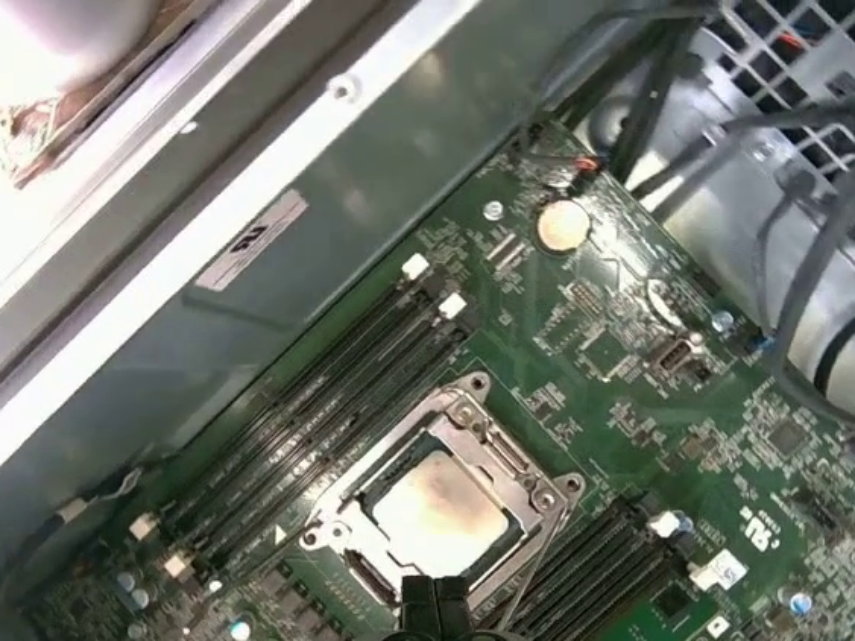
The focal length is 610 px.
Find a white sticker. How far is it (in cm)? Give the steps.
Position in the image: (248, 249)
Edge pixels: (204, 288), (300, 195)
Apparent span = √((300 - 204)² + (288 - 195)²) = 134 px
True span ≈ 3.0 cm
Distance = focal length · true span / apparent span = 610 · 3.0 / 134 = 13.7 cm
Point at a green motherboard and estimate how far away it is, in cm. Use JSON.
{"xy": [626, 378], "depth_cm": 24.1}
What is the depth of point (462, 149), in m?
0.21
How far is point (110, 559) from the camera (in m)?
0.25
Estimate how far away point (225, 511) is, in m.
0.25
